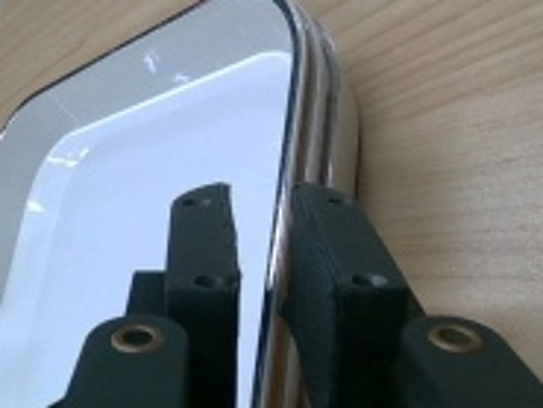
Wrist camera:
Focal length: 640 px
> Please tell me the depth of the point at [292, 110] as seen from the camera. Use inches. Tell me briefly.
Measured from the camera, the point at [292, 110] is 4.3in away.
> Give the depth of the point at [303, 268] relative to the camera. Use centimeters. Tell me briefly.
The depth of the point at [303, 268] is 8.7cm.
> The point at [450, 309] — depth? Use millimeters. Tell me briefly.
The z-distance from the camera to the point at [450, 309] is 123mm.
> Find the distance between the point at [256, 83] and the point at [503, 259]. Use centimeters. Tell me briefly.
As the crow flies, the point at [256, 83] to the point at [503, 259] is 8.0cm.
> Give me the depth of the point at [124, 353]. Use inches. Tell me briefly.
The distance from the camera to the point at [124, 353] is 2.6in.
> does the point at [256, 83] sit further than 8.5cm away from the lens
Yes
